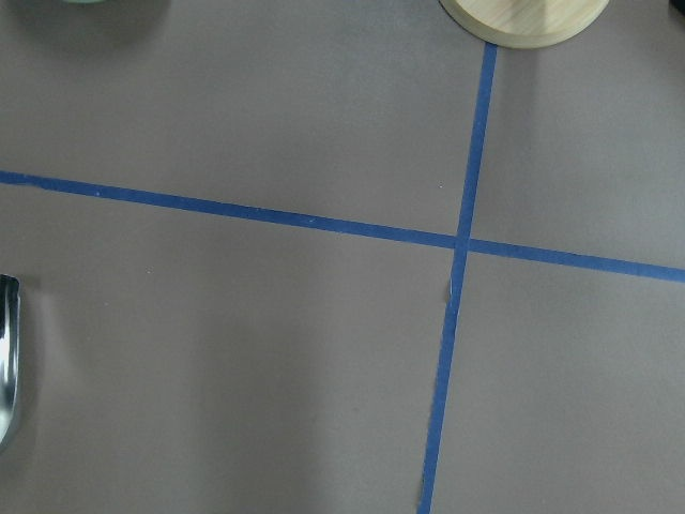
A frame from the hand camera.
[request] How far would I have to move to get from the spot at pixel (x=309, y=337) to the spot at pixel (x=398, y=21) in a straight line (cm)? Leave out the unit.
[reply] 25.6
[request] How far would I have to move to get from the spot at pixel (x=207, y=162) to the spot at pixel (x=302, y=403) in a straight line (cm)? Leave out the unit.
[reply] 20.2
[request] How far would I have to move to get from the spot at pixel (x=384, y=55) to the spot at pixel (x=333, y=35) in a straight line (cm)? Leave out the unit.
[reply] 4.3
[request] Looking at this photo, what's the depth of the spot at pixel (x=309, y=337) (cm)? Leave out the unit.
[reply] 38.4
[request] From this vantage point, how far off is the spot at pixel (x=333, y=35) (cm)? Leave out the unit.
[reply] 38.8
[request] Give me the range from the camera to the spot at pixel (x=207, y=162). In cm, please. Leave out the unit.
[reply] 38.8
